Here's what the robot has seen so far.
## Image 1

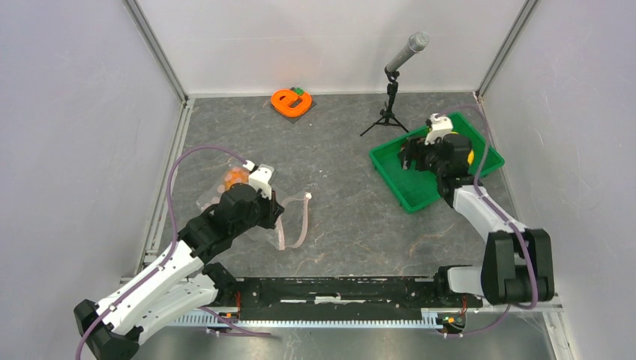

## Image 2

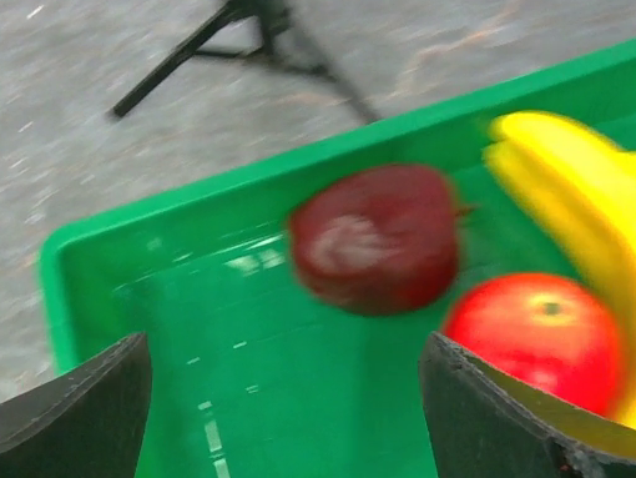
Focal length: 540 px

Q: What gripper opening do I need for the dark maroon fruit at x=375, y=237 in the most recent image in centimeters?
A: 7.8 cm.
